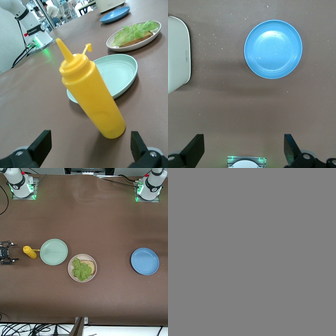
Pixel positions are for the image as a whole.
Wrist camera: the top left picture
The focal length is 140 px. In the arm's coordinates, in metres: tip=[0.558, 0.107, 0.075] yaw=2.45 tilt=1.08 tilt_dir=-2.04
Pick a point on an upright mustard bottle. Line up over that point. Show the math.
Upright mustard bottle: pixel (91, 101)
Spot straight below the gripper: (113, 158)
Error right in the image ≈ 0.010 m (measured in the arm's xy plane; from this camera angle, the point appears left of the landing spot)
Error up in the image ≈ 0.029 m
Image right, in the arm's axes = (cos(yaw), sin(yaw)) = (cos(2.45), sin(2.45)) = (-0.770, 0.638)
Image up, in the arm's axes = (-sin(yaw), cos(yaw)) = (-0.638, -0.770)
Move = error right × image right + error up × image up = 0.010 × (-0.770, 0.638) + 0.029 × (-0.638, -0.770) = (-0.026, -0.016) m
Target = tip + move = (0.558, 0.107) + (-0.026, -0.016) = (0.532, 0.091) m
Length of the move = √((-0.026)² + (-0.016)²) = 0.031 m
Lined up to begin with (within 0.02 m)? 0.031 ≥ 0.02, so no
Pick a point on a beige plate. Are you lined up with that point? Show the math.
Beige plate: pixel (155, 35)
Spot straight below the gripper: (113, 158)
Error right in the image ≈ 0.171 m
Error up in the image ≈ 0.320 m
Image right, in the arm's axes = (cos(yaw), sin(yaw)) = (cos(2.45), sin(2.45)) = (-0.770, 0.638)
Image up, in the arm's axes = (-sin(yaw), cos(yaw)) = (-0.638, -0.770)
Move = error right × image right + error up × image up = 0.171 × (-0.770, 0.638) + 0.320 × (-0.638, -0.770) = (-0.336, -0.137) m
Target = tip + move = (0.558, 0.107) + (-0.336, -0.137) = (0.222, -0.030) m
Length of the move = √((-0.336)² + (-0.137)²) = 0.363 m
Lined up (within 0.02 m)? 0.363 ≥ 0.02, so no
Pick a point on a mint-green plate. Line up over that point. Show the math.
Mint-green plate: pixel (121, 70)
Spot straight below the gripper: (113, 158)
Error right in the image ≈ 0.045 m
Error up in the image ≈ 0.226 m
Image right, in the arm's axes = (cos(yaw), sin(yaw)) = (cos(2.45), sin(2.45)) = (-0.770, 0.638)
Image up, in the arm's axes = (-sin(yaw), cos(yaw)) = (-0.638, -0.770)
Move = error right × image right + error up × image up = 0.045 × (-0.770, 0.638) + 0.226 × (-0.638, -0.770) = (-0.179, -0.145) m
Target = tip + move = (0.558, 0.107) + (-0.179, -0.145) = (0.379, -0.038) m
Length of the move = √((-0.179)² + (-0.145)²) = 0.230 m
Lined up to begin with (within 0.02 m)? 0.230 ≥ 0.02, so no
